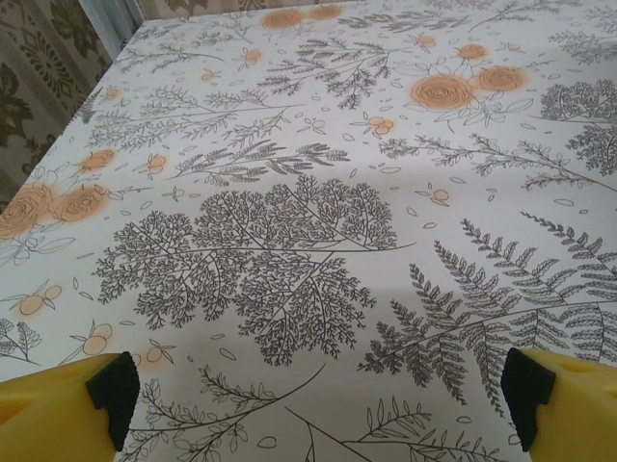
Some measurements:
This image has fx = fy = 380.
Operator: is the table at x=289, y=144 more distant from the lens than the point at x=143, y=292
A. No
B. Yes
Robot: B.
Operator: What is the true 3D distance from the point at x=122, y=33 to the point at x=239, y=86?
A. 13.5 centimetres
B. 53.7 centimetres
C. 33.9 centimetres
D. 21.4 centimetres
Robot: D.
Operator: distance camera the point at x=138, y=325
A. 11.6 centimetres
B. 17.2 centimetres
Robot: B.
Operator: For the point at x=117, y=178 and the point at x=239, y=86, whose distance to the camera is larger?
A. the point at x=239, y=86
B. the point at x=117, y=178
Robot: A.
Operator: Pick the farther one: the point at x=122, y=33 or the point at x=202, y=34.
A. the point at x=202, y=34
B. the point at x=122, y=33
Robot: B.
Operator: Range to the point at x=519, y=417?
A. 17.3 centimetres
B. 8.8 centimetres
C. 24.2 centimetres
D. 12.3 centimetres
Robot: B.
